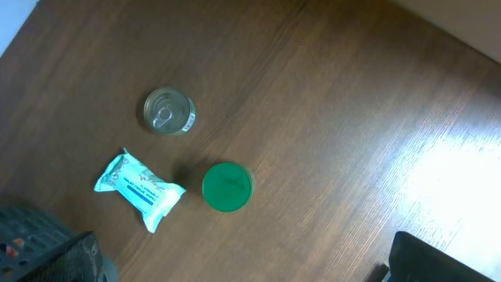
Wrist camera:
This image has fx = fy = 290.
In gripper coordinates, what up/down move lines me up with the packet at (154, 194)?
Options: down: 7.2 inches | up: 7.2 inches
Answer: down: 7.2 inches
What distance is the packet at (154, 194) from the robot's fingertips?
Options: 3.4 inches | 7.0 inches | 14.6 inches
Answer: 14.6 inches
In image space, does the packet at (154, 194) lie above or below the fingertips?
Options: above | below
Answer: above
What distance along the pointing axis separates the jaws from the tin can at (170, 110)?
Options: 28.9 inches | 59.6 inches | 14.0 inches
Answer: 14.0 inches
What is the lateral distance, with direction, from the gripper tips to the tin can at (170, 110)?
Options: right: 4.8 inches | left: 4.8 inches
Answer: left: 4.8 inches
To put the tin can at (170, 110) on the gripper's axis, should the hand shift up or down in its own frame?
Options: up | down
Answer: down
